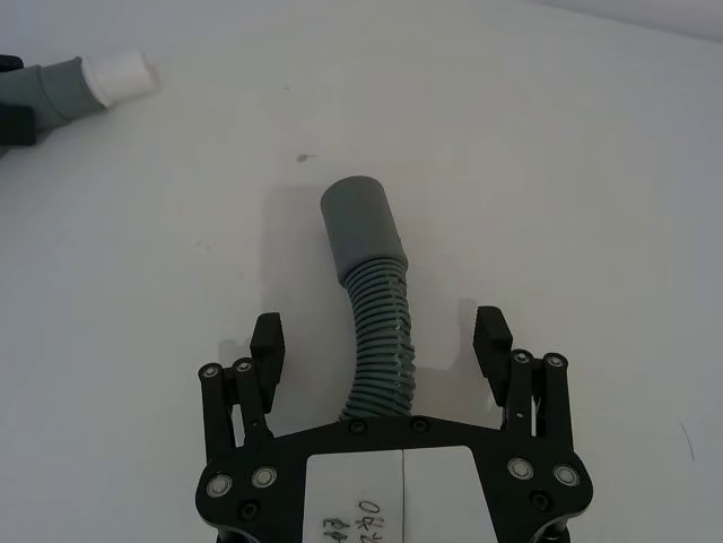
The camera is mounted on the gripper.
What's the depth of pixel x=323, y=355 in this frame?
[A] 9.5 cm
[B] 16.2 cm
B
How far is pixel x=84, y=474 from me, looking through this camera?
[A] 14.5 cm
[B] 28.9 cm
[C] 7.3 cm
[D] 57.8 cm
A
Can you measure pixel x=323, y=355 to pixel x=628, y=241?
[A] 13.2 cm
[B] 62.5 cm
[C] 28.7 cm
A
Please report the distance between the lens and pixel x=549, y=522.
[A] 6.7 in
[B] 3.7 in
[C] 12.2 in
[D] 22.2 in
B
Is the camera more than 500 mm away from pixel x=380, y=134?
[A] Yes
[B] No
B
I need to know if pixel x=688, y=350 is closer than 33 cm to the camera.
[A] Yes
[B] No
A
